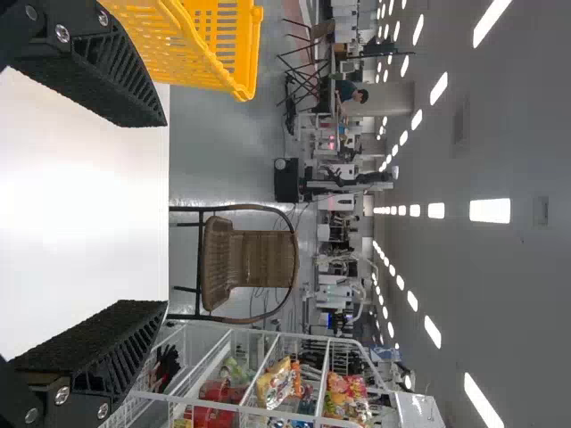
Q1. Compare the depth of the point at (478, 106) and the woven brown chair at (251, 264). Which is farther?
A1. Comparing how far the point at (478, 106) and the woven brown chair at (251, 264) are from the camera, the farther is the point at (478, 106).

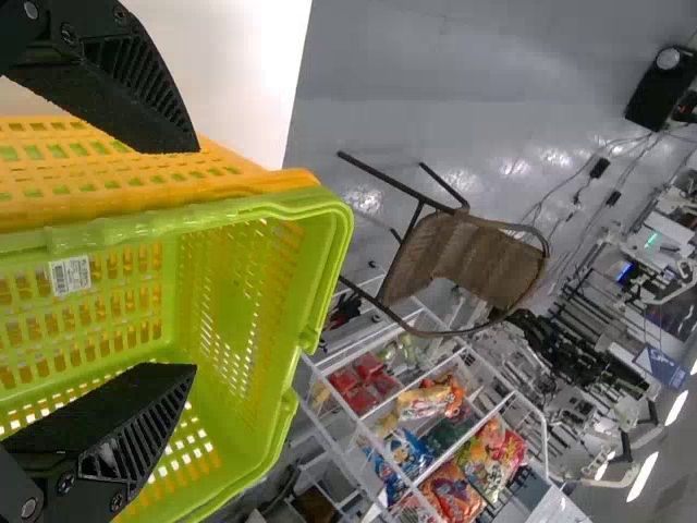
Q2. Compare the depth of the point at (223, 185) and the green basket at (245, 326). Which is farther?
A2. Comparing how far the point at (223, 185) and the green basket at (245, 326) are from the camera, the farther is the green basket at (245, 326).

